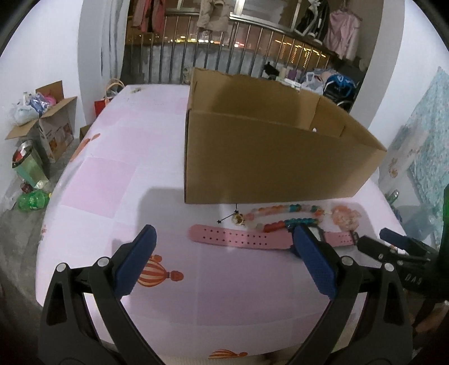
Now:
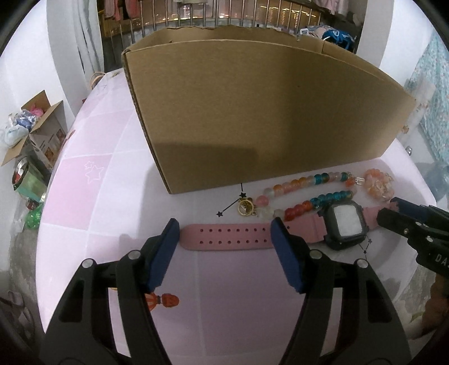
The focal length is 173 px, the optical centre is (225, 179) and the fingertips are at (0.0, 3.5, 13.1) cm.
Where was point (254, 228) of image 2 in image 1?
[242, 233]
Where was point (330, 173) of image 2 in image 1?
[302, 205]
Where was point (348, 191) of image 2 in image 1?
[315, 218]
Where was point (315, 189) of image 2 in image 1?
[289, 214]
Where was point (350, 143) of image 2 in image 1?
[324, 185]
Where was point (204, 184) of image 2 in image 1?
[212, 201]
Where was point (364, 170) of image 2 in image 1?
[333, 206]
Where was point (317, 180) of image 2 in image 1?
[292, 208]
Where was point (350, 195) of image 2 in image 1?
[316, 222]
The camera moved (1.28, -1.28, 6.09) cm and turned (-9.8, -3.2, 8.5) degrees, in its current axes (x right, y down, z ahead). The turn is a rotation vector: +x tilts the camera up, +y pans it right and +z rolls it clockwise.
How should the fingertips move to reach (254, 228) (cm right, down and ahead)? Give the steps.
Match in image 1: (242, 233)
Lens distortion: small
With the camera's turn undone = (242, 233) rotated by (9.8, 3.2, -8.5) degrees = (256, 199)
Parallax in y = 199 − 228 = -29 px
Pixels from centre = 199 − 179 = 20 px
Depth = (focal length × move down − pixels from centre × move ahead) / parallax = (173 × (-1.28) − 20 × 6.09) / (-29) = (-221.44 − 121.8) / (-29) = -343.24 / (-29) = 11.8 cm
Right of the camera ≈ 2.1 cm
Down from the camera ≈ 3.5 cm
Offset = (right, down, depth) − fingertips = (2.1, 3.5, 11.8) − (0.0, 3.5, 13.1) = (2.1, 0.0, -1.3) cm
Would the fingertips close on that exact spot? maybe
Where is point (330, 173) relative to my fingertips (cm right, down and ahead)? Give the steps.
Match in image 1: (302, 205)
Lens distortion: too large to triangulate
Estimated depth ≈ 15.6 cm
Right of the camera ≈ 10.9 cm
Down from the camera ≈ -0.6 cm
Offset = (right, down, depth) − fingertips = (10.9, -0.6, 15.6) − (0.0, 3.5, 13.1) = (10.9, -4.1, 2.5) cm
Would the fingertips close on that exact spot? no
